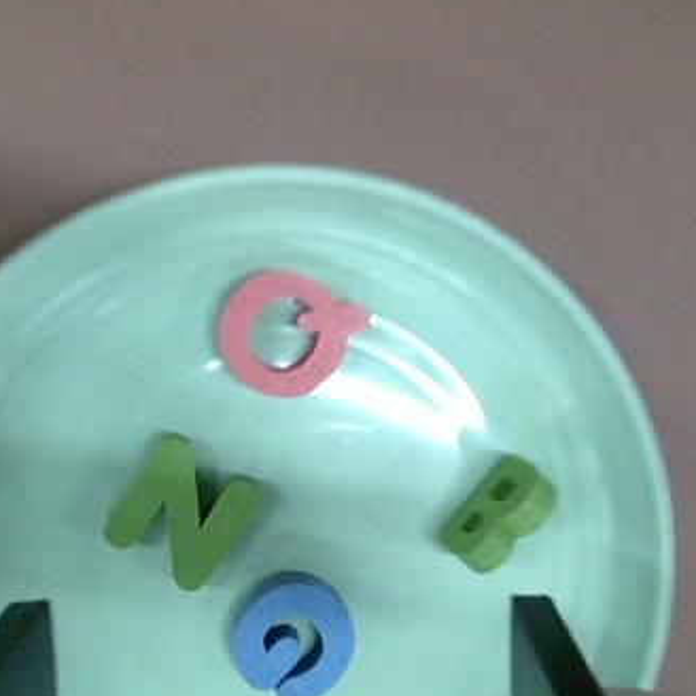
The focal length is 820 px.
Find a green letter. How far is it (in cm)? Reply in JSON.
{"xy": [168, 484], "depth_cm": 19.7}
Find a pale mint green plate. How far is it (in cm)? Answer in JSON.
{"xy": [37, 399], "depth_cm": 19.5}
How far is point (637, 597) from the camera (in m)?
0.209
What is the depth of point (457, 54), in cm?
21.9
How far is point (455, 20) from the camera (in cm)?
21.9
